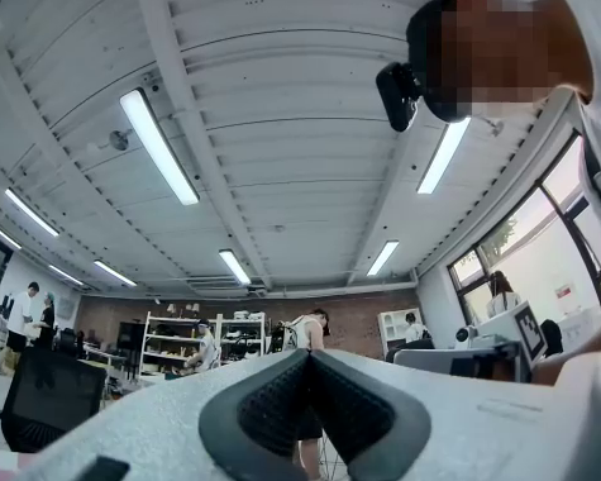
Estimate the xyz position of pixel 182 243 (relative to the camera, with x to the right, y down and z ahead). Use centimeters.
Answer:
(-215.1, 3.0, 321.5)

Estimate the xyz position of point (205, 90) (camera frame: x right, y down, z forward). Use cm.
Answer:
(-81.0, -129.2, 133.7)

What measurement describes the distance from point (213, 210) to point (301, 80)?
6.428 ft

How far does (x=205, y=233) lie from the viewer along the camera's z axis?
9.909 ft

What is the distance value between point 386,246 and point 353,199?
37.74 inches

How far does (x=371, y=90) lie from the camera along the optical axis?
1.391 m

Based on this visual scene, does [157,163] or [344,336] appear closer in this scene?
[157,163]

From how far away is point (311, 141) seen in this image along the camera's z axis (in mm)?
1830

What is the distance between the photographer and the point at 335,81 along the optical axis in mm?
1350

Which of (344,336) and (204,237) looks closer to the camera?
(204,237)

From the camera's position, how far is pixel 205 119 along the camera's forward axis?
1555 millimetres

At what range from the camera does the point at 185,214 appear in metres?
2.602

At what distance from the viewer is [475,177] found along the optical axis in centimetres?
210.7

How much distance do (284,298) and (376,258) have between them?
8.337 ft

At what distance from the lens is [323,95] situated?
4.772 ft

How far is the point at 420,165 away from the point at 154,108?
2873 mm

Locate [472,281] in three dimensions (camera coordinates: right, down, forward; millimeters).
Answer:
(3661, 812, 3156)

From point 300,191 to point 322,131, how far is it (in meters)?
0.828

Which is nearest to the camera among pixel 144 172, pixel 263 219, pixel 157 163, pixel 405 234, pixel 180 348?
pixel 157 163

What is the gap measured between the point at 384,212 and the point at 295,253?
6.140ft

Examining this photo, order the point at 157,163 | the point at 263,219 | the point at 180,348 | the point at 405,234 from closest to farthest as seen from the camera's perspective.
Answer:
the point at 157,163 < the point at 263,219 < the point at 405,234 < the point at 180,348

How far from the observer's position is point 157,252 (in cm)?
332.2

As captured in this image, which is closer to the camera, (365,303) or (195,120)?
(195,120)
